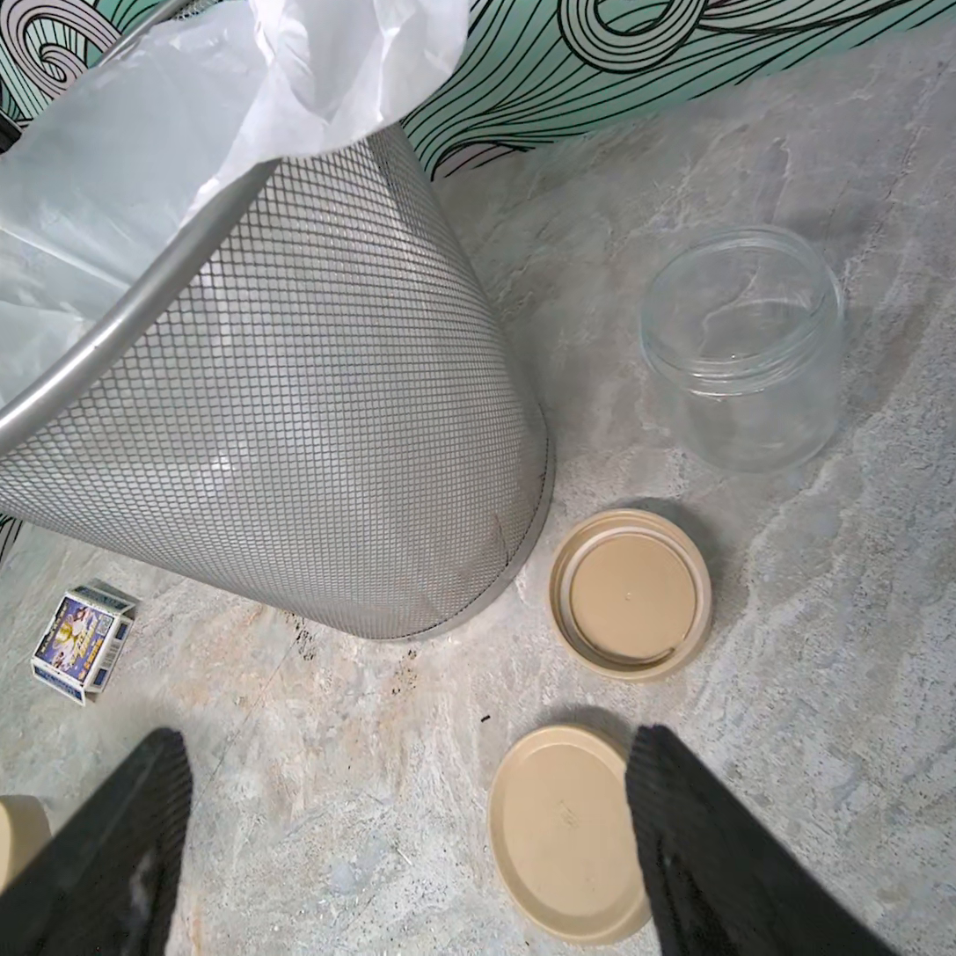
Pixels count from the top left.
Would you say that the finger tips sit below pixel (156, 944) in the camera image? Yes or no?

No.

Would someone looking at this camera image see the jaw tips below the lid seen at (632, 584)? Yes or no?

Yes.

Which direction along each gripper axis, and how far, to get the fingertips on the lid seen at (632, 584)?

Right by 126 millimeters, down by 131 millimeters, forward by 193 millimeters.

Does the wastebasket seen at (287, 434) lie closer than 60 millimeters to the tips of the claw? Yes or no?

No.

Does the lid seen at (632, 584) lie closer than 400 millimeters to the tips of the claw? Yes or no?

Yes.

